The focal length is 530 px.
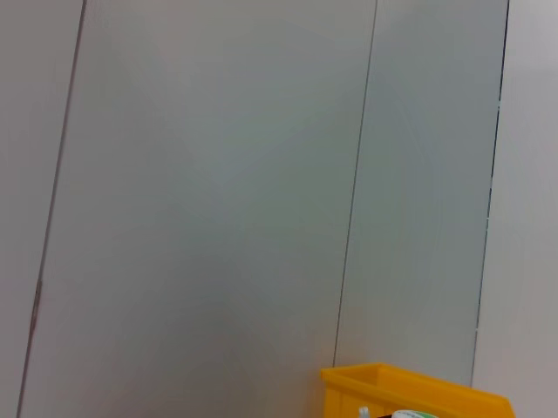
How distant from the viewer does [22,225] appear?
460 mm

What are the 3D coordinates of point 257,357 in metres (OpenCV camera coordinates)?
(-0.019, 0.177, 0.642)

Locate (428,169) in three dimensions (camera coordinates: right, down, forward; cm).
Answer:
(26.0, -7.0, 89.1)

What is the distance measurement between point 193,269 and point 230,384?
147 mm

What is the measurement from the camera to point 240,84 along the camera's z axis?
613mm

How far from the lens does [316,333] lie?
0.71 meters

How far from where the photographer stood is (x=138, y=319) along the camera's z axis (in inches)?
21.04

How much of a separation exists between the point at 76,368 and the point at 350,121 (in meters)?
0.47

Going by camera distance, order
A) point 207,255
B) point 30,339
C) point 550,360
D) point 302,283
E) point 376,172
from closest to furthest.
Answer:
1. point 30,339
2. point 207,255
3. point 302,283
4. point 376,172
5. point 550,360

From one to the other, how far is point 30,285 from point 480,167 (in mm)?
827

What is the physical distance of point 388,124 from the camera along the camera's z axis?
810 mm

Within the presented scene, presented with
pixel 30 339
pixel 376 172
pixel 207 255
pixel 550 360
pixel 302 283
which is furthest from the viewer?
pixel 550 360

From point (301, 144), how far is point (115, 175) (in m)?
0.26

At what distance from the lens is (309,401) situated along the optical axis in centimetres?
70.6

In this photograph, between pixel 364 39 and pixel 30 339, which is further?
pixel 364 39

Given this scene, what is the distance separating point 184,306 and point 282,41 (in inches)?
13.40

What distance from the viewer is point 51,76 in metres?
0.47

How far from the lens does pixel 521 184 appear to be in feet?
3.29

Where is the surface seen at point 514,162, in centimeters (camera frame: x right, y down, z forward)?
(45.9, -9.3, 101.7)

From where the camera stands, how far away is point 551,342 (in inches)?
36.76

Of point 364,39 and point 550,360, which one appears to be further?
point 550,360

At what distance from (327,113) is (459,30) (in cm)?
38.7

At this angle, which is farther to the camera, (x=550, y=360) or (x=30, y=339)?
(x=550, y=360)
